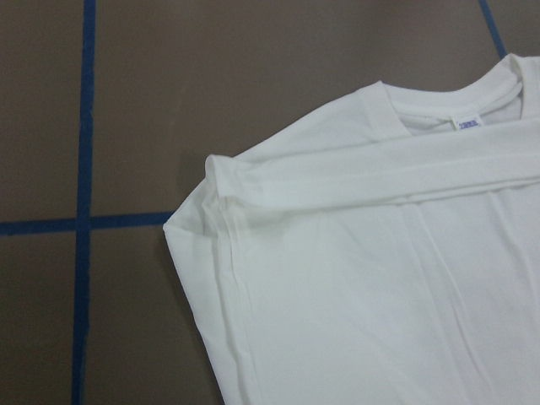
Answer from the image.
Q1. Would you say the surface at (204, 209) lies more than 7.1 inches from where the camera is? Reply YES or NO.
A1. YES.

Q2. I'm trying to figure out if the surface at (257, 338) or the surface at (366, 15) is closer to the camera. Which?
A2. The surface at (257, 338).

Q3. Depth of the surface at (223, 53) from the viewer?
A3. It's 13.5 inches away.

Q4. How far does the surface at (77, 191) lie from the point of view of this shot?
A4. I'd estimate 11.4 inches.

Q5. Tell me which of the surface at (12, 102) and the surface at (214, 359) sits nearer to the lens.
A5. The surface at (214, 359) is in front.

